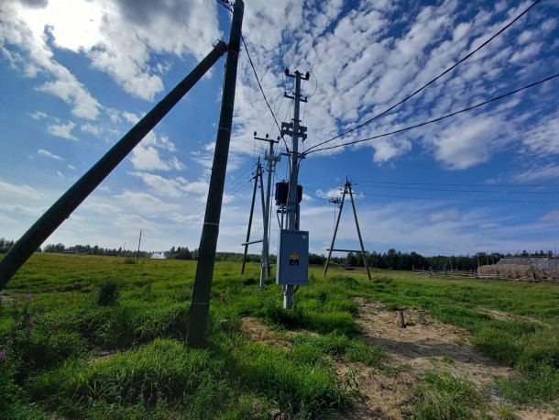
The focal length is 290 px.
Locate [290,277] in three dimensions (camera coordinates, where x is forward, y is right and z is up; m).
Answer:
(7.86, 0.31, -1.82)

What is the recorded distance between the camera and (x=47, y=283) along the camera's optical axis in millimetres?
16719

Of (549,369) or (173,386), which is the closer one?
(173,386)

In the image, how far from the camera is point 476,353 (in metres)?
5.88

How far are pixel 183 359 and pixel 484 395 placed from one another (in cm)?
410

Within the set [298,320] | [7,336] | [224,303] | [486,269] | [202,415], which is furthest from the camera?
[486,269]

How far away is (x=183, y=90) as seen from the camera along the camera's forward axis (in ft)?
14.9

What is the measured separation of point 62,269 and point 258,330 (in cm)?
2553

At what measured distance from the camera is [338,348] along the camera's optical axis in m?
5.48

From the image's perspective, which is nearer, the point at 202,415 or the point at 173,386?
the point at 202,415

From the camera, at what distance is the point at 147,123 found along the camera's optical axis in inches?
165

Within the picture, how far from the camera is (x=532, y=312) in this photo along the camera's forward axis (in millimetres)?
10383

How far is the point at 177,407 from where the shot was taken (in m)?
3.15

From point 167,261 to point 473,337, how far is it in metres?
50.6

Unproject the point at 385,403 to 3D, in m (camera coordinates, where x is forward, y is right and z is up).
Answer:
(3.67, 1.33, -2.44)

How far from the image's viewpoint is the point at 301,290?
1124 cm

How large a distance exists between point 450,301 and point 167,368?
507 inches

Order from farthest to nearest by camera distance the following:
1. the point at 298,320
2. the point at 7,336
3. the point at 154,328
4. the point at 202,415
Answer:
the point at 298,320, the point at 154,328, the point at 7,336, the point at 202,415

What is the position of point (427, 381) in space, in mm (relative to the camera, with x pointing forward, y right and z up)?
(4332, 2199, -2539)

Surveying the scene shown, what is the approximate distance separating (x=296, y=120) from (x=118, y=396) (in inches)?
319

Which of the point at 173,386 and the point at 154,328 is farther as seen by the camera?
the point at 154,328

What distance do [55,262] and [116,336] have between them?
110ft

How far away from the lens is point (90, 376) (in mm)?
3328
